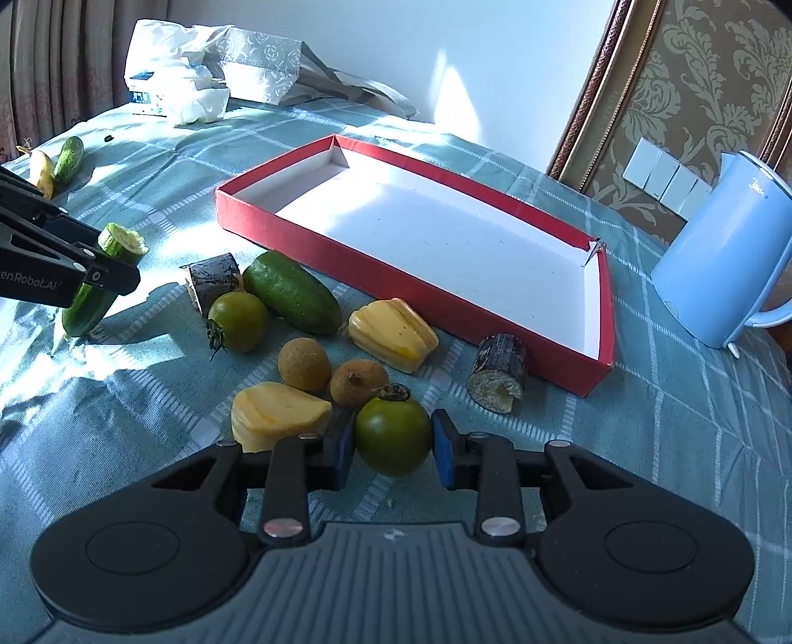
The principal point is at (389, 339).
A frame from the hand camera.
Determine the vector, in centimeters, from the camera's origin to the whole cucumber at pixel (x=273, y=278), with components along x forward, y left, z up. (21.0, 7.0, 3.0)
